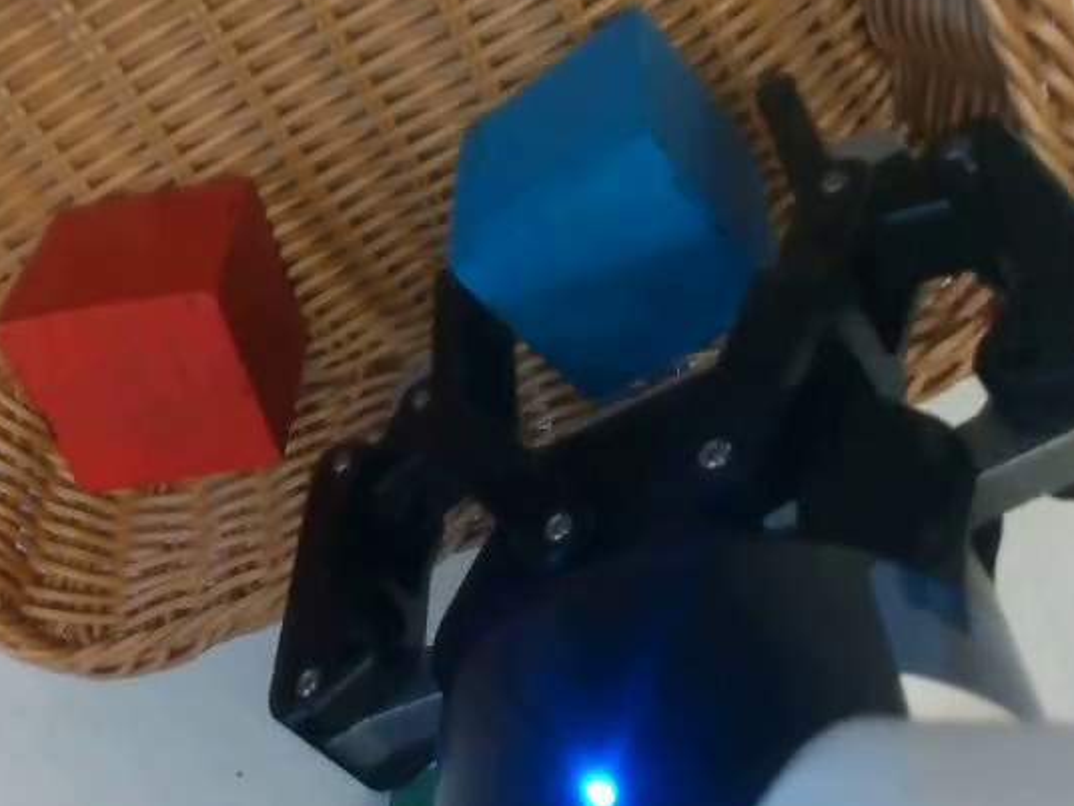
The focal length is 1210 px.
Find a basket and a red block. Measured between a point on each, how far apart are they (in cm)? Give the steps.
Basket: pixel (47, 41), depth ≈ 27.7 cm
Red block: pixel (149, 327), depth ≈ 25.7 cm
Difference in the image plane ≈ 7.1 cm
Depth difference = 27.7 - 25.7 = 2.0 cm
Total distance = √(difference in the image plane² + depth difference²) = √(7.1² + 2.0²) = 7.4 cm
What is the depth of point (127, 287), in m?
0.26
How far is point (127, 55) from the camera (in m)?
0.28
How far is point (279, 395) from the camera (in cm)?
28.3
